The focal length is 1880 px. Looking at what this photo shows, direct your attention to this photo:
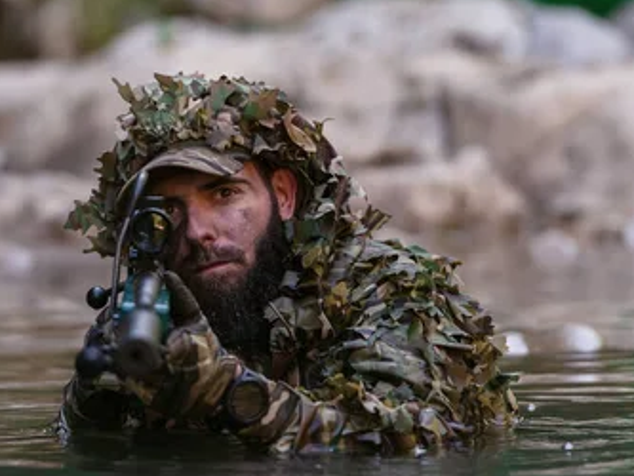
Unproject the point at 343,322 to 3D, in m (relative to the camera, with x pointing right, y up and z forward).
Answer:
(0.07, -0.24, 5.26)

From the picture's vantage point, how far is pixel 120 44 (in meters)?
23.1

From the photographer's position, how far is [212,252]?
16.4ft

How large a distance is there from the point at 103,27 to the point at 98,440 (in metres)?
21.2

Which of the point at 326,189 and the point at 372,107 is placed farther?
the point at 372,107

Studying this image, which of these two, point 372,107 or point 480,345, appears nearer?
point 480,345

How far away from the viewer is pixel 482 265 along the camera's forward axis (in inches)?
539

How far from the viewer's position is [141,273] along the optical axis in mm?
4553

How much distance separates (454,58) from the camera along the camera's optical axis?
20211mm

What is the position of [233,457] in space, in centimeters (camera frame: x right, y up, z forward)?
(-22, -58, 496)

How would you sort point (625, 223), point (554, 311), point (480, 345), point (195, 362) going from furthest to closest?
point (625, 223), point (554, 311), point (480, 345), point (195, 362)

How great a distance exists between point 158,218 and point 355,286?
729 millimetres

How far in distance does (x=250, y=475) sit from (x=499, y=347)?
3.46 ft

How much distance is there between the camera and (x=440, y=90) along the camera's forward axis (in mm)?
19602

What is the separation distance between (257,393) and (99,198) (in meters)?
0.99

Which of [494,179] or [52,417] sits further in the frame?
[494,179]

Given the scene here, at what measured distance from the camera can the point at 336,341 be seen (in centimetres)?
526

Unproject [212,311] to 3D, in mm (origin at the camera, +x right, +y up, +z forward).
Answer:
(-283, -198, 5076)

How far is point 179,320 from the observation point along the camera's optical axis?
448 cm

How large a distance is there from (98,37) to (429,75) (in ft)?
24.8

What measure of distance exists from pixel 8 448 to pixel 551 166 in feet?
45.0

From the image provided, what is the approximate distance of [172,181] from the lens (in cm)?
503

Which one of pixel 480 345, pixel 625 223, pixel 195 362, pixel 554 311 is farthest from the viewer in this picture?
pixel 625 223
